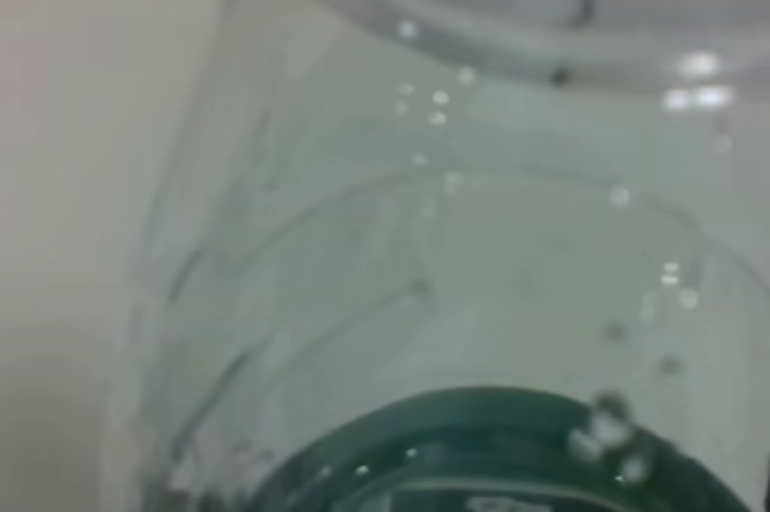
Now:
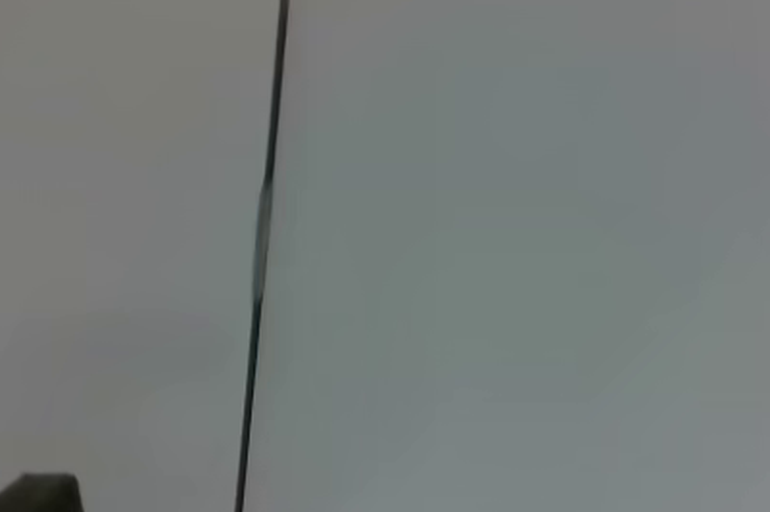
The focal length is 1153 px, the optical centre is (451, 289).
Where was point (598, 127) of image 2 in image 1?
out of view
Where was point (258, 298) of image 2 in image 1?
out of view
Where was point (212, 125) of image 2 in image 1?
out of view
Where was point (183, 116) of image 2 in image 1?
out of view
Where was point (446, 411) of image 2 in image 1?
out of view
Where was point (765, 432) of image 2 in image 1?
out of view
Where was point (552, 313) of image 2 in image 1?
out of view
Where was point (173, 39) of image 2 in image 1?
out of view
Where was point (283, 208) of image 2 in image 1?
out of view
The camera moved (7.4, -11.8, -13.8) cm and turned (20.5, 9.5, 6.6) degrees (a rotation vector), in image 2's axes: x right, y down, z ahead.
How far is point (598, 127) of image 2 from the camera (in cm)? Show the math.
In image 1: out of view, so can't triangulate
Depth ~ 44.9 cm
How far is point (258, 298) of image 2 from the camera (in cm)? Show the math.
In image 1: out of view, so can't triangulate
Depth ~ 46.8 cm
